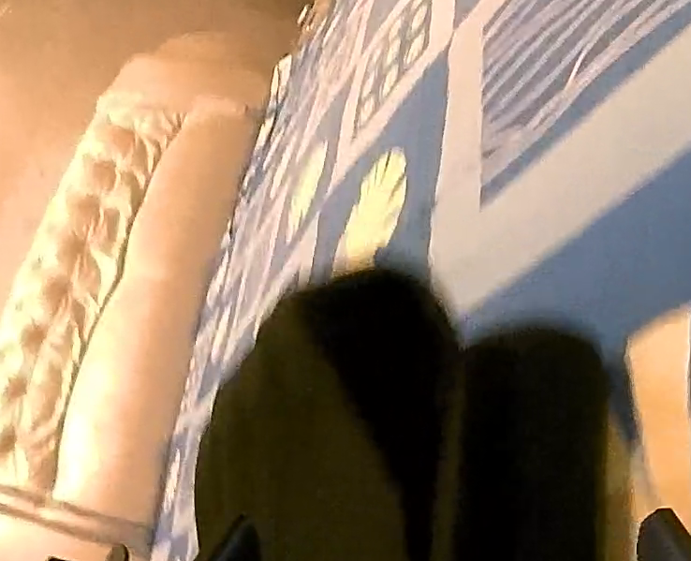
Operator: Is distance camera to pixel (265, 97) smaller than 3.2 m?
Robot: Yep.
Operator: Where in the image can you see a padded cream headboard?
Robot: (74, 361)
